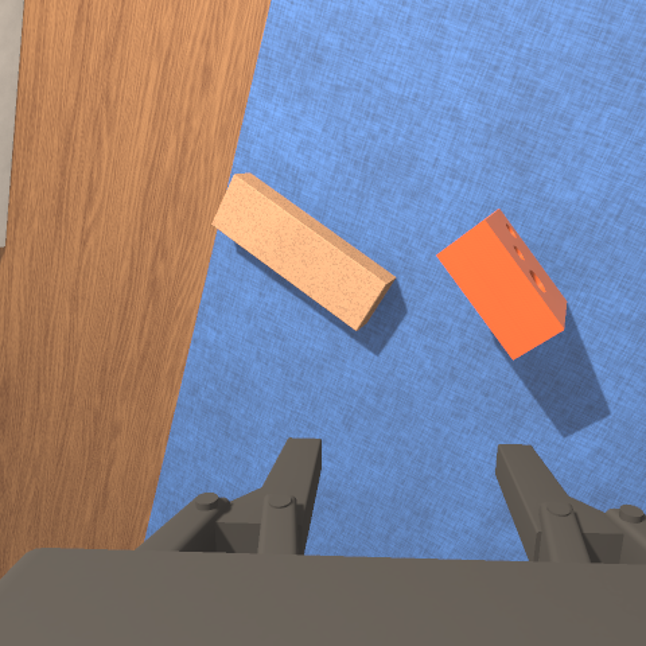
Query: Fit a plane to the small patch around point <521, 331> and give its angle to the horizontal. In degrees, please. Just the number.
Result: 0
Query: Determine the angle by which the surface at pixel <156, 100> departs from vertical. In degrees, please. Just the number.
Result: 90
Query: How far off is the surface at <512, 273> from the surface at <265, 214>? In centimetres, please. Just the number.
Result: 22.2
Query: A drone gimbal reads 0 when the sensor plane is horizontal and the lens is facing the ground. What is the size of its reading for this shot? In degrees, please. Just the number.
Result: 30
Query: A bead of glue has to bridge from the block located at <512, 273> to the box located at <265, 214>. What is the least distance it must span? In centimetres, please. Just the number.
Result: 6.3
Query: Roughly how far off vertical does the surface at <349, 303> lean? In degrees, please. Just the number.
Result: 90
